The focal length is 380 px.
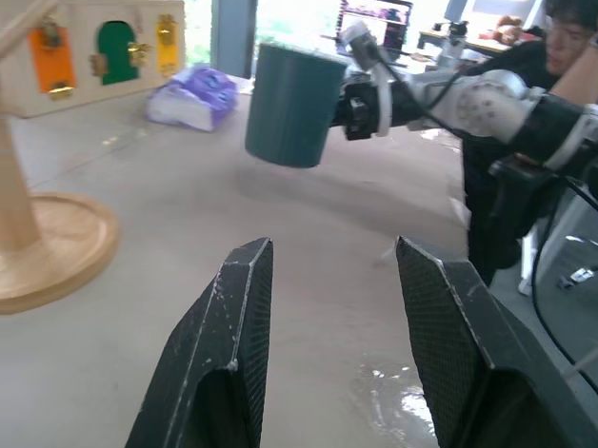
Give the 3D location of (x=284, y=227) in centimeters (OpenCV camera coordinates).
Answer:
(-1.3, 0.3, 33.3)

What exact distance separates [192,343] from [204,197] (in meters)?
0.30

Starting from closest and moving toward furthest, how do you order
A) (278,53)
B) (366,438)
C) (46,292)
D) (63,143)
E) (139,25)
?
1. (366,438)
2. (46,292)
3. (278,53)
4. (63,143)
5. (139,25)

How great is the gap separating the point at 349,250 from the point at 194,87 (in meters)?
0.31

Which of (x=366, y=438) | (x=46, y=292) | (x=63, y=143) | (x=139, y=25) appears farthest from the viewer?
(x=139, y=25)

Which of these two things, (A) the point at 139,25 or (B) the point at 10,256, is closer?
(B) the point at 10,256

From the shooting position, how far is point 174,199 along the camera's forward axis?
1.128ft

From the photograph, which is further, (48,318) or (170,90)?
(170,90)

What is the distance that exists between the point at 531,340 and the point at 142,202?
0.33 meters

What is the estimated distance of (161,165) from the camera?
0.40 meters

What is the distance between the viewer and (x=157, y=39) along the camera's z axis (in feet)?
1.79

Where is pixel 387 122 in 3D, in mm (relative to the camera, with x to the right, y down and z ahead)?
(84, -97, 357)

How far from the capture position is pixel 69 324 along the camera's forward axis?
21.7 cm

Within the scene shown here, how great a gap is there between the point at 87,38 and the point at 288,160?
31.9cm

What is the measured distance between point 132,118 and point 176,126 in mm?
59

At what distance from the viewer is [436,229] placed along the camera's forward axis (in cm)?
37.3

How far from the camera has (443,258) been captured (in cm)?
7.7

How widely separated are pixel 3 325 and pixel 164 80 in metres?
0.48

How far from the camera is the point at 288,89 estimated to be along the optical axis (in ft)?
0.99

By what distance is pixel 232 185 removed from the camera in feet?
1.25

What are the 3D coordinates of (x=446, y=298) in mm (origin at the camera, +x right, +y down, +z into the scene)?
(27, 14, 69)

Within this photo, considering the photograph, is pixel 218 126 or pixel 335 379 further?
pixel 218 126

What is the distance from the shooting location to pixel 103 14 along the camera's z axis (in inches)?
17.91
